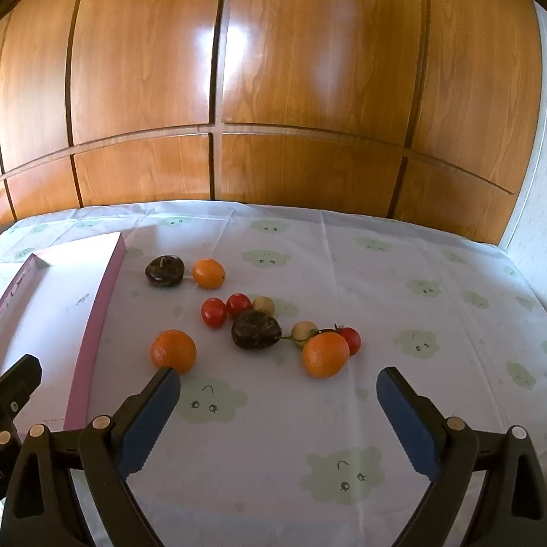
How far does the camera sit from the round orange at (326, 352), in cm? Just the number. 20.4
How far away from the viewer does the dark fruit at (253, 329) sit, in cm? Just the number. 23.0
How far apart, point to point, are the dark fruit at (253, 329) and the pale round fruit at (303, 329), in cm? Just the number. 4.6
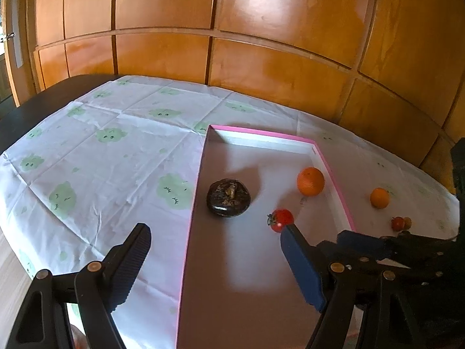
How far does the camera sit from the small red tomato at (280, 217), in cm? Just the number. 19.8
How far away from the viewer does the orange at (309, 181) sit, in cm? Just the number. 23.5
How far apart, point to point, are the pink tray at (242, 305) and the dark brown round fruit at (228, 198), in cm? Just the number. 11.0
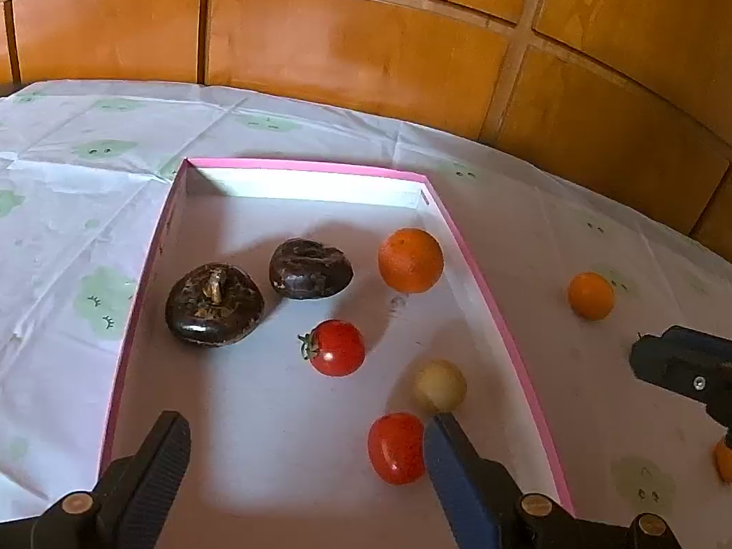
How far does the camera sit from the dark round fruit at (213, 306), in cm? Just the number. 19.9
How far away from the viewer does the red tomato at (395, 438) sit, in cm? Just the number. 16.6
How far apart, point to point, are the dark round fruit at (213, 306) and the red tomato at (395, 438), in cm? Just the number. 10.2
